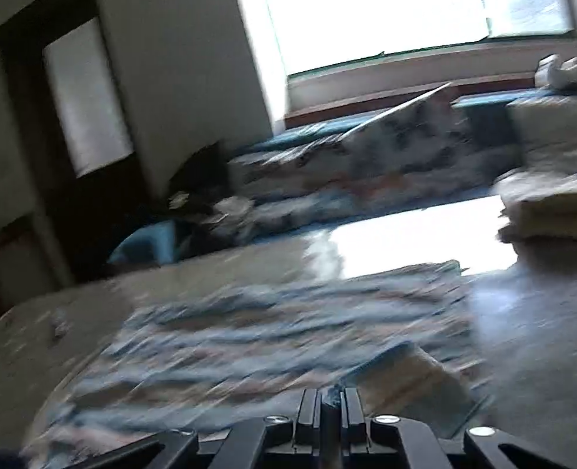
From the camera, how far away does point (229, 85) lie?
2.199 meters

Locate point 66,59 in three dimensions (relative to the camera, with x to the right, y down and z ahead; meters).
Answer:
(-1.541, -1.250, 2.571)

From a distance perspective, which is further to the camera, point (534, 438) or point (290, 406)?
point (290, 406)

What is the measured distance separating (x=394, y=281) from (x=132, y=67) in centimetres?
227.3

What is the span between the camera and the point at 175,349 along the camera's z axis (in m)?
0.449

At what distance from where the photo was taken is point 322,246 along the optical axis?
0.626 m

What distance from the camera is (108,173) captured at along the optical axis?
8.681ft

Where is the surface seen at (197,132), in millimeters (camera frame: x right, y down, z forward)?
(-492, -556, 2293)

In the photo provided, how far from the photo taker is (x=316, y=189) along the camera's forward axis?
198.9cm

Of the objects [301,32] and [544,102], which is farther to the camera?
[301,32]

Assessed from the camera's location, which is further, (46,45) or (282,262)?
(46,45)

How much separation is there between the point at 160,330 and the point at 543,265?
44.1cm

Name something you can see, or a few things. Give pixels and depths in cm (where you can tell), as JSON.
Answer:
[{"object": "shirt", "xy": [270, 322], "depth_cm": 44.5}, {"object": "sleeve", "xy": [411, 375]}]

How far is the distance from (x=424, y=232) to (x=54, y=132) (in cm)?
288.2

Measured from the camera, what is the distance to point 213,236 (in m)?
1.727

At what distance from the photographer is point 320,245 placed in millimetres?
636

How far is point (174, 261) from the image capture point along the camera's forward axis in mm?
1684

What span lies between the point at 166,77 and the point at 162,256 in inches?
44.69
